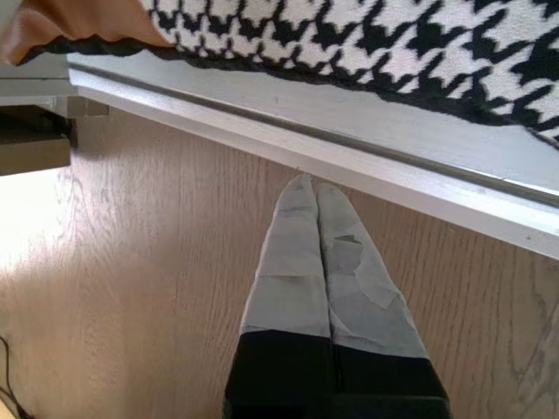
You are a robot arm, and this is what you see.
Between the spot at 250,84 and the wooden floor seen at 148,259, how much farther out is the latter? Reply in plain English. Close to 27 centimeters.
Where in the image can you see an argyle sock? I don't see any argyle sock in this image.
